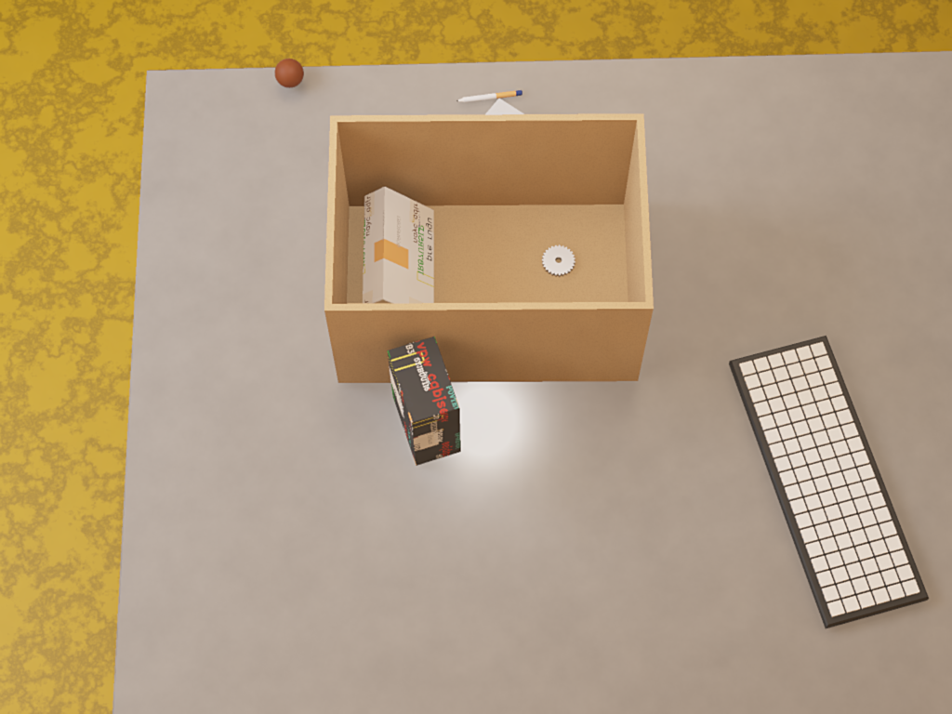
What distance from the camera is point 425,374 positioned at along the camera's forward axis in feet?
6.91

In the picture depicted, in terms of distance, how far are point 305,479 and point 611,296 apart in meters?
0.46

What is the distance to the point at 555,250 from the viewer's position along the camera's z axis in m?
2.33

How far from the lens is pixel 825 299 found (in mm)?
2308

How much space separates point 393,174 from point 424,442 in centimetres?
36.2

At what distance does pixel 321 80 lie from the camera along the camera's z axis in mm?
2440

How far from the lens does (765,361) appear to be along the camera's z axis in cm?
225.6

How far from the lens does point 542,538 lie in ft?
7.16

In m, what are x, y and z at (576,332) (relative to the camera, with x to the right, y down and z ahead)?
(0.120, -0.029, 2.122)

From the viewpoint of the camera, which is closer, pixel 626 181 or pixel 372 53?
pixel 626 181

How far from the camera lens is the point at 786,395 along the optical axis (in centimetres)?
224.0

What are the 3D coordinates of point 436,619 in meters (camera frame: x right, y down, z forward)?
(-0.047, 0.315, 2.142)

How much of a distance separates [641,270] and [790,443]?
304mm

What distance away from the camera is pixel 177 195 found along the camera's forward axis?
2370mm

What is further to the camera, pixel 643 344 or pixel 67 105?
pixel 67 105

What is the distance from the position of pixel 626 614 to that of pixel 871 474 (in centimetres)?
35.2

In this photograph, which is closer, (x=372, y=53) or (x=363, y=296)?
(x=363, y=296)

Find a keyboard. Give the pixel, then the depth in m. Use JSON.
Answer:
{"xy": [827, 482], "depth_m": 2.191}

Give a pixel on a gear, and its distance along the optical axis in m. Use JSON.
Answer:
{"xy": [555, 266], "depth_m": 2.316}
